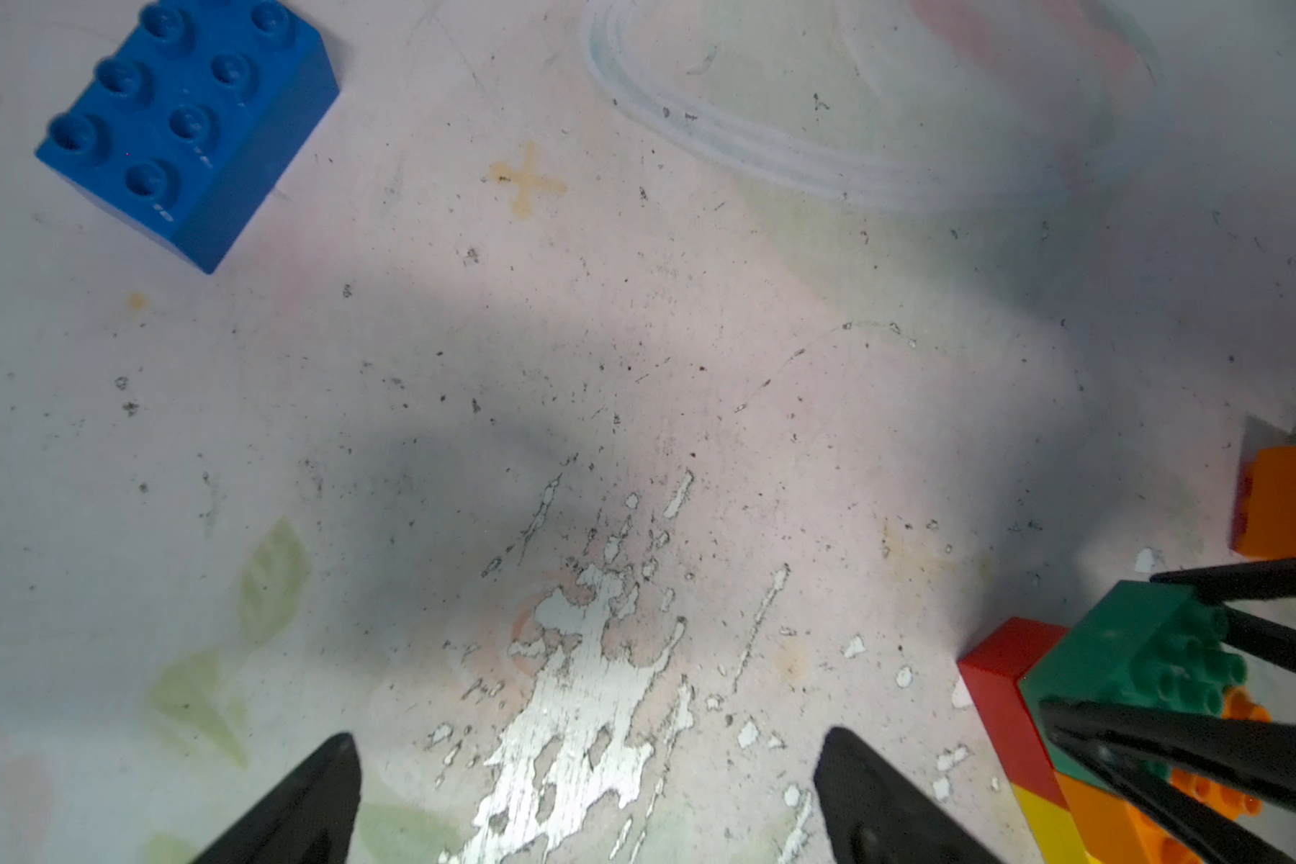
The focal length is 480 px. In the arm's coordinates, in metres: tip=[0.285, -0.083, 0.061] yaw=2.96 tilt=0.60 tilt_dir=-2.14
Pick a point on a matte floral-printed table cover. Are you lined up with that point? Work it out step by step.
Matte floral-printed table cover: pixel (586, 658)
Going straight down, the gripper lands at: (545, 654)
Gap right in the picture ≈ 0.013 m
Gap up in the picture ≈ -0.002 m
Picture right, in the arm's axes = (cos(yaw), sin(yaw)) = (cos(2.96), sin(2.96)) = (-0.984, 0.181)
Picture up, in the arm's axes = (-sin(yaw), cos(yaw)) = (-0.181, -0.984)
Move = gap right × picture right + gap up × picture up = 0.013 × (-0.984, 0.181) + (-0.002) × (-0.181, -0.984) = (-0.012, 0.004) m
New position = tip + move = (0.285, -0.083) + (-0.012, 0.004) = (0.273, -0.079) m
Distance to move = √((-0.012)² + 0.004²) = 0.013 m
Lined up (within 0.02 m)? 0.013 < 0.02, so yes
